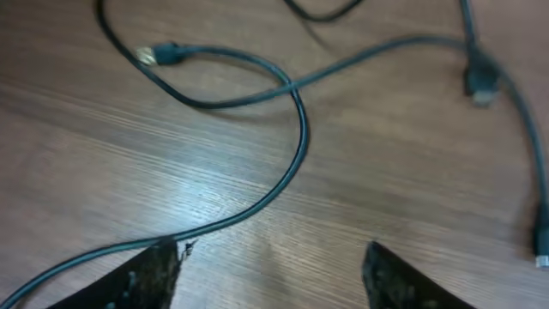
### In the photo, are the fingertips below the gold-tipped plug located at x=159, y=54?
Yes.

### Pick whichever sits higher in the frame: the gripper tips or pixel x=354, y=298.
In the frame, the gripper tips appear higher than pixel x=354, y=298.

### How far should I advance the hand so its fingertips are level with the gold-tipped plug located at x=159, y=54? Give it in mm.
Looking down the gripper's axis, the fingertips are behind the gold-tipped plug located at x=159, y=54 by 168 mm.

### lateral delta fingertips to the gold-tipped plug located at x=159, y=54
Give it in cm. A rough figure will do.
In the left-right direction, the gold-tipped plug located at x=159, y=54 is displaced from the claw by 9 cm to the left.

